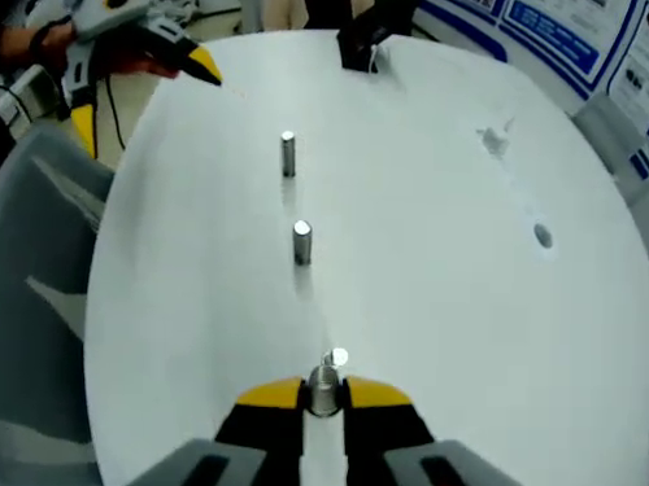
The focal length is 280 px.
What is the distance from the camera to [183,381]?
194 millimetres

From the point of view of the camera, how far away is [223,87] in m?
0.405

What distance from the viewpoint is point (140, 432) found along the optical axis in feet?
0.532

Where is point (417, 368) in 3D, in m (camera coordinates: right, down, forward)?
(0.083, 0.112, 0.216)

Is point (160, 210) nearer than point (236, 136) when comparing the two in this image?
Yes

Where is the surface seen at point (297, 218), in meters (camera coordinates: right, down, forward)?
(-0.027, -0.026, 0.281)

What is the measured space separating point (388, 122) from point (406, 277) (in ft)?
0.806

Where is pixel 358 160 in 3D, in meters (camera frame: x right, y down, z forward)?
(0.043, -0.104, 0.328)

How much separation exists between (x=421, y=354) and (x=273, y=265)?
0.529ft

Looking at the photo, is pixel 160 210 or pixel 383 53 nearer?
pixel 160 210

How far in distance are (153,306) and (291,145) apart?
0.696 ft

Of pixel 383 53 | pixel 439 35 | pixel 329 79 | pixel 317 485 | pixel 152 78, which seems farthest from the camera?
pixel 439 35

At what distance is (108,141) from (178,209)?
79.45 inches

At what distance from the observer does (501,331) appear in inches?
9.24

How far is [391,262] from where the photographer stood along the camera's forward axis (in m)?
0.264

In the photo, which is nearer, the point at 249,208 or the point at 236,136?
the point at 249,208

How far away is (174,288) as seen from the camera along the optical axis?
0.768 ft

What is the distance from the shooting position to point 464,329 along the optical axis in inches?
9.24

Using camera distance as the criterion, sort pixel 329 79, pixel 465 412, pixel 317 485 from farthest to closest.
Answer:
pixel 329 79 > pixel 465 412 > pixel 317 485

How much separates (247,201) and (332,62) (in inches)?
15.00

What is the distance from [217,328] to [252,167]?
0.620 ft

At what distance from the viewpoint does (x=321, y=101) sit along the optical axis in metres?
0.388

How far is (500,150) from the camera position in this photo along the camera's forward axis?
0.356m
